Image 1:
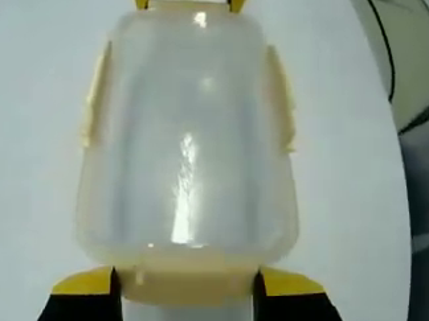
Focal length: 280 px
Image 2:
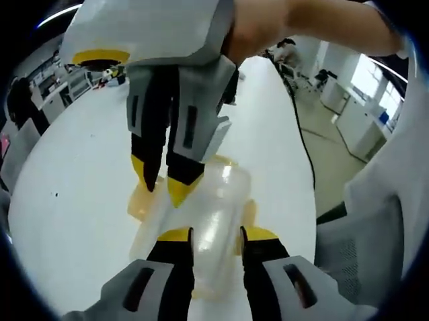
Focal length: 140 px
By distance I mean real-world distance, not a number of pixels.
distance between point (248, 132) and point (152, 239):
0.314 m.
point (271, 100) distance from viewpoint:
0.486 m.
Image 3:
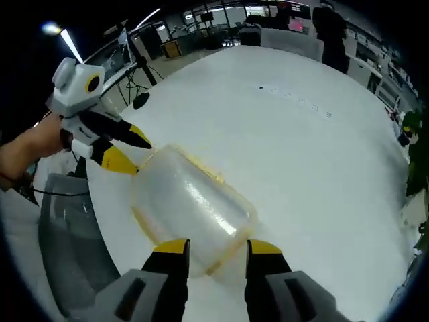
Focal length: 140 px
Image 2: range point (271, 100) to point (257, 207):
0.429 m.
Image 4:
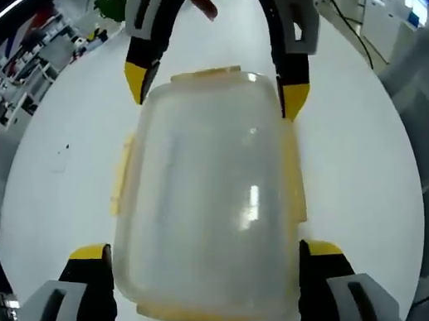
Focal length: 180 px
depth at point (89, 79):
0.364 m.
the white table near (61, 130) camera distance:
0.293 m.
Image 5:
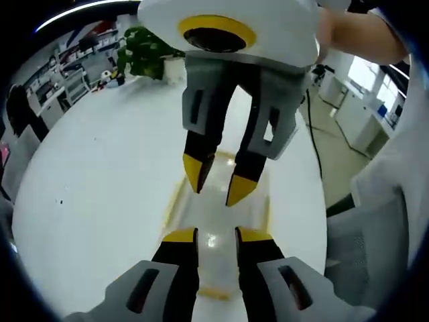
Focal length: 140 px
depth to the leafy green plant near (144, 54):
0.337 m.
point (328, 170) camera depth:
1.318 m.
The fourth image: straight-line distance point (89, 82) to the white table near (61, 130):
0.158 m.
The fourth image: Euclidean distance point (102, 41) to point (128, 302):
0.898 m.
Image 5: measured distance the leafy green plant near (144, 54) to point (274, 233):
0.617 m.
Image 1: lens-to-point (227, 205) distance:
0.193 m.
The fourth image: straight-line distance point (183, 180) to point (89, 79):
0.463 m.
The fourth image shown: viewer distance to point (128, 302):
0.128 m.
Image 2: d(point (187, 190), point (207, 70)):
0.087 m.
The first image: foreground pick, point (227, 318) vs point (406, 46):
Point (227, 318).
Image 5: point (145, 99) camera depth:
0.423 m.
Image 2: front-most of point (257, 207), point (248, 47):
Point (248, 47).
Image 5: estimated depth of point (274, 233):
0.199 m.
